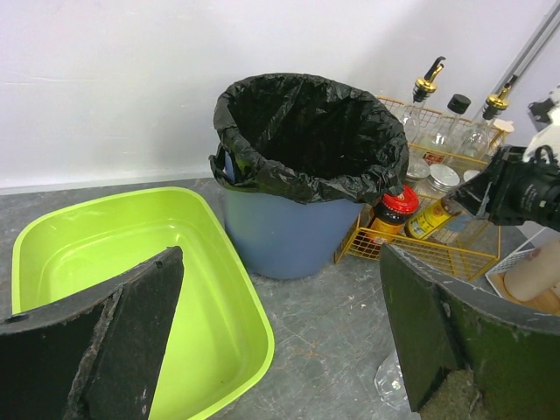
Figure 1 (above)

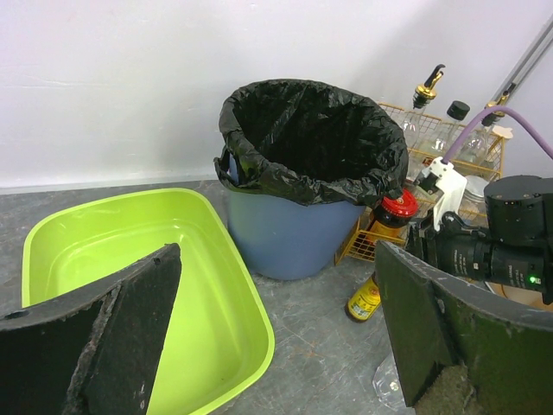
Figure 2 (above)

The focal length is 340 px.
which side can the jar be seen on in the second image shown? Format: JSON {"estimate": "right"}
